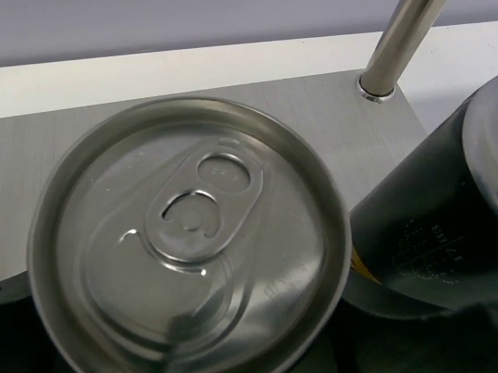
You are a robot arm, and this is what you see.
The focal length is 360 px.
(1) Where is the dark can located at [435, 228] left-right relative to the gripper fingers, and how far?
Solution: right 0.059 meters
